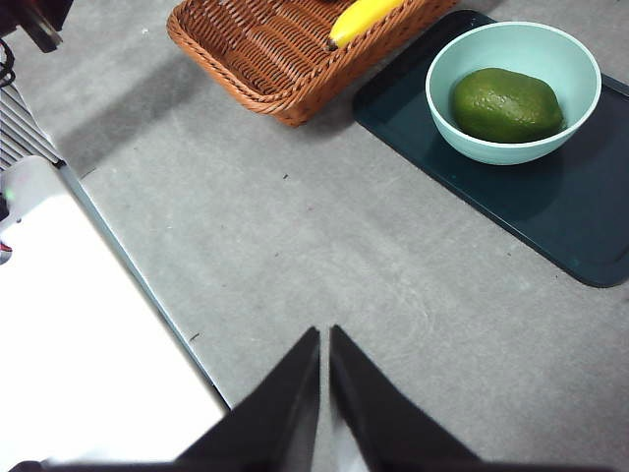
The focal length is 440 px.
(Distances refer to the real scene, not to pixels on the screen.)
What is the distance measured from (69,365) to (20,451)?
2.79 inches

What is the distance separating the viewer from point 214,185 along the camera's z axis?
41.6 cm

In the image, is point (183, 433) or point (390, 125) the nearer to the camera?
point (183, 433)

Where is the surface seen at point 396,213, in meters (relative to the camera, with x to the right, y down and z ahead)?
(0.061, -0.017, 0.363)

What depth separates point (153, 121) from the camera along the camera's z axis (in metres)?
0.469

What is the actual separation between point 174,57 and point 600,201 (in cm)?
45.0

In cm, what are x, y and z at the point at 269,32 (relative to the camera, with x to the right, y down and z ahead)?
(-5.6, -21.5, 47.5)

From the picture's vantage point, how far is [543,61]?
35.4 centimetres

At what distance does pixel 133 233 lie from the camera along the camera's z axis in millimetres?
410

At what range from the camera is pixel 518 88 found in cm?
32.7

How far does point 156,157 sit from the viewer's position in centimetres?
44.5

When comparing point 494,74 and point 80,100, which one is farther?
point 80,100

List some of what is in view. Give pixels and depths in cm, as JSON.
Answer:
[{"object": "teal bowl", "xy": [463, 53], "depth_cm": 35.9}, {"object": "avocado", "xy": [507, 104], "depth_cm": 32.6}, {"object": "dark tray", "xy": [550, 216], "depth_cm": 33.1}, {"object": "bare grey tabletop", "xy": [324, 247], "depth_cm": 36.3}]

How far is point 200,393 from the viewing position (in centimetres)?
33.2

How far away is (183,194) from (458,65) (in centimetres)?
26.8

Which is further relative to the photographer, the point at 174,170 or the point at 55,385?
the point at 174,170

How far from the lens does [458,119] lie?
1.148ft

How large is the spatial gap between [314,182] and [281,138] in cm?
6.3
